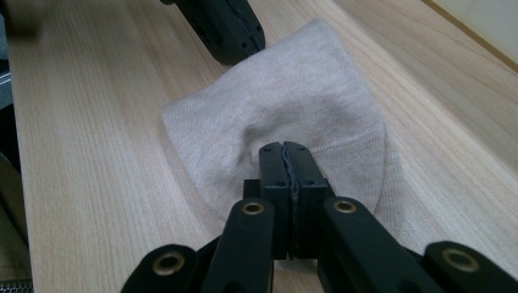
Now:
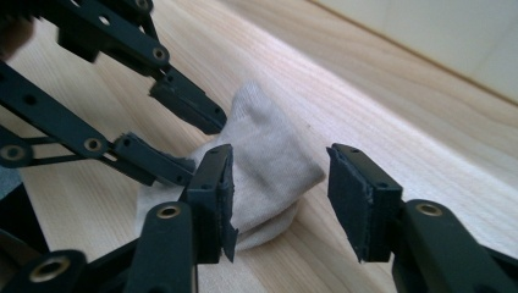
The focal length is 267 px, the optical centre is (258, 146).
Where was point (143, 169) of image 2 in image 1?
on the gripper
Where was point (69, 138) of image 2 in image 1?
moved
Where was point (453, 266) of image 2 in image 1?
on the gripper
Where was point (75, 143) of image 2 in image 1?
moved
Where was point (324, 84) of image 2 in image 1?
[375, 63]
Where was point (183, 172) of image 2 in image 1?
moved
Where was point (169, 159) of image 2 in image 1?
moved
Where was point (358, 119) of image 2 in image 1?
[407, 111]
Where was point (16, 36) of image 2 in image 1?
moved
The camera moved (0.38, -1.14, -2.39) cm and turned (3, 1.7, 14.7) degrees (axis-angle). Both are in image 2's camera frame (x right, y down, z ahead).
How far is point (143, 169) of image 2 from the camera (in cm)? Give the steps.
Match in image 1: it moves with the camera, so can't triangulate
Estimated depth ≈ 11.8 cm
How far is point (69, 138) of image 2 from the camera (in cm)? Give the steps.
Match in image 1: it moved, so can't triangulate
Estimated depth ≈ 9.7 cm
